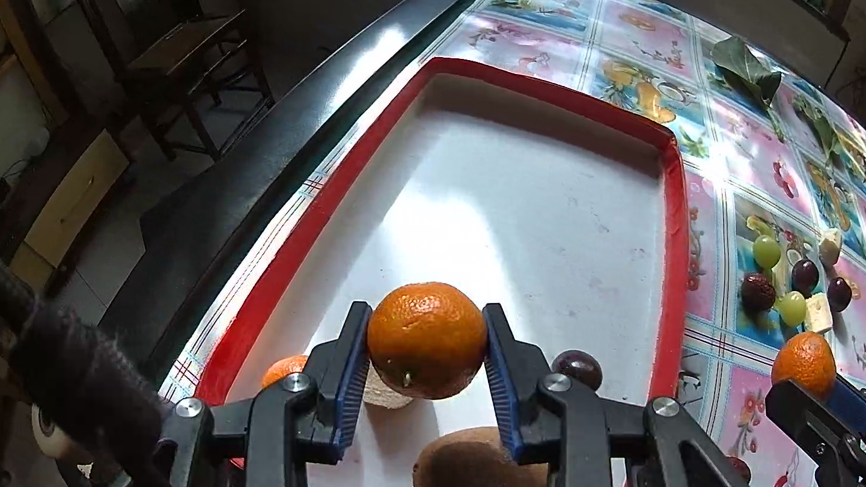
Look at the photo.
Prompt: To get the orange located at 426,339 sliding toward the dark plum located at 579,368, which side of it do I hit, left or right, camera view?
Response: left

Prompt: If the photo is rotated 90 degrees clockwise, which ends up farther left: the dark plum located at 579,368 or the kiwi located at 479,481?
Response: the kiwi

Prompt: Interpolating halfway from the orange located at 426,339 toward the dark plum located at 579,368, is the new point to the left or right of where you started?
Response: right

